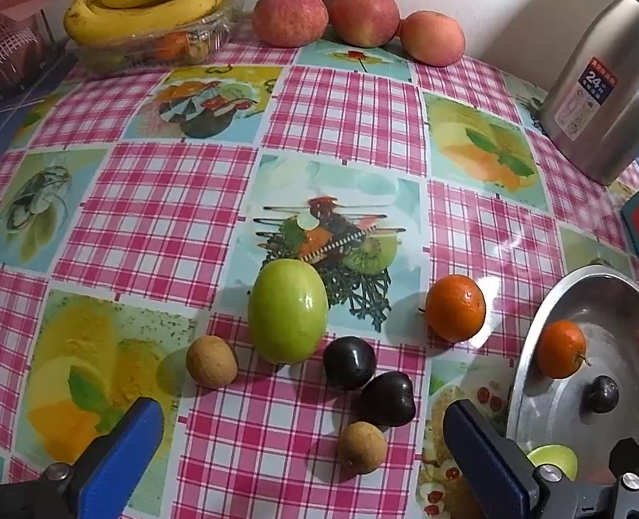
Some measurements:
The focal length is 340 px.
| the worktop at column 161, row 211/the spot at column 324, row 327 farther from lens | The worktop at column 161, row 211 |
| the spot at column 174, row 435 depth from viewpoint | 0.146 meters |
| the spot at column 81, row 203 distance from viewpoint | 0.205 meters |
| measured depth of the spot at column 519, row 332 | 0.189 meters |
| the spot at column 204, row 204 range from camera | 0.209 meters |
